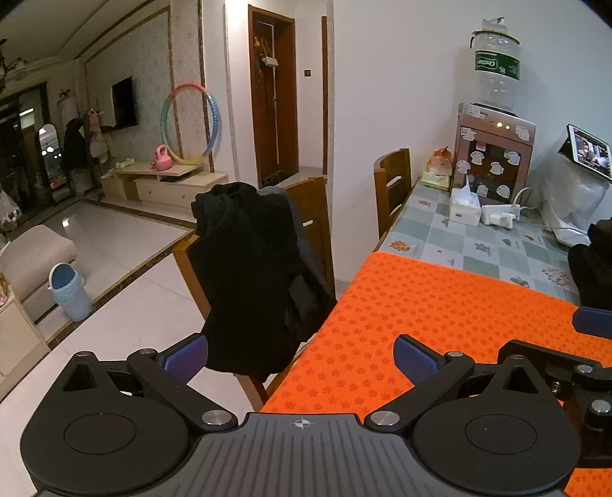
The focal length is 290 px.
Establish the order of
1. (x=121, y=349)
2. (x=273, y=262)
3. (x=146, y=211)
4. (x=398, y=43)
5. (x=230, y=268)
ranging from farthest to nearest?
(x=146, y=211)
(x=121, y=349)
(x=398, y=43)
(x=273, y=262)
(x=230, y=268)

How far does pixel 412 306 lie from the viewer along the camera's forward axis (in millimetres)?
478

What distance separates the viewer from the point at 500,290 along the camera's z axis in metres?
0.505

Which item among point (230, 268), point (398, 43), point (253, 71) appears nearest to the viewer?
point (230, 268)

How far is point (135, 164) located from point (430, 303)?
151.59 inches

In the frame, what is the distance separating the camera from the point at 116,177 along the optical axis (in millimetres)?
3034

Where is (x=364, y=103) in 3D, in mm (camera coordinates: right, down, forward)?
(269, -706, 1082)

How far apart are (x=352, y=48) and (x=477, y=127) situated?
2.121ft

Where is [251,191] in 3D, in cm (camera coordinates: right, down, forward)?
(-9.6, -14.2, 52.5)

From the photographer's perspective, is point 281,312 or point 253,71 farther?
point 253,71

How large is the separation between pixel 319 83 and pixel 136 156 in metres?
2.627

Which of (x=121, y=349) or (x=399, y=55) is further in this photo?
(x=121, y=349)

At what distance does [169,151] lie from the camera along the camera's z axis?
2.802 metres

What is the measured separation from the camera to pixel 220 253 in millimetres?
439

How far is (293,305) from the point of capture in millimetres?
620

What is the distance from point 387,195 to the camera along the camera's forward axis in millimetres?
790

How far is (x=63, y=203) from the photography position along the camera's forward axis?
3234 millimetres

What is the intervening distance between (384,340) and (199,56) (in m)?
3.044

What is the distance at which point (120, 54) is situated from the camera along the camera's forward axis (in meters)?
2.520

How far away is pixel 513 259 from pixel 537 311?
0.200 meters

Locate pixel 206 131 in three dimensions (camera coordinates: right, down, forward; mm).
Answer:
(-999, -1406, 2629)

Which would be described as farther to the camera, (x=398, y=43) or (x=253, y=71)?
(x=253, y=71)

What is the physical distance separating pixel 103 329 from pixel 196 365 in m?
1.767
